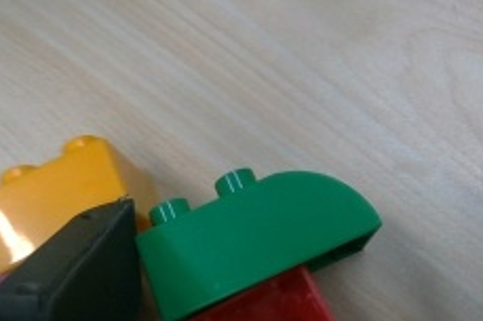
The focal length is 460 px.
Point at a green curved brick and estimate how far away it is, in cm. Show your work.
Position in the image: (290, 220)
Endpoints: (146, 268), (354, 191)
Apparent span = √((354 − 146)² + (268 − 191)²) = 222 px
Actual span ≈ 4.6 cm
Depth = focal length × actual span ÷ apparent span = 460 × 4.6 ÷ 222 = 9.5 cm
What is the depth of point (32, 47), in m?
0.147
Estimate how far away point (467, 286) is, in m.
0.118
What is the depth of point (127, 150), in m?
0.135
